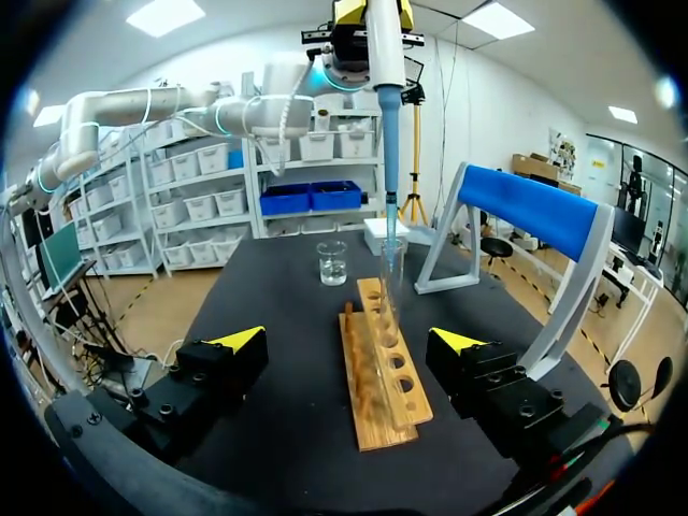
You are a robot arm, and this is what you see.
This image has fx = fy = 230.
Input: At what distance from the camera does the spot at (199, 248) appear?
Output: 6 feet
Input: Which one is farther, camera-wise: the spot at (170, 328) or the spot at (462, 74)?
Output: the spot at (462, 74)
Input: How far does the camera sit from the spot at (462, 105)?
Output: 7 feet
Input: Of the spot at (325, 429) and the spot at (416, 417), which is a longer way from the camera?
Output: the spot at (325, 429)
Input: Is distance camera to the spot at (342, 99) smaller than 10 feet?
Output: yes
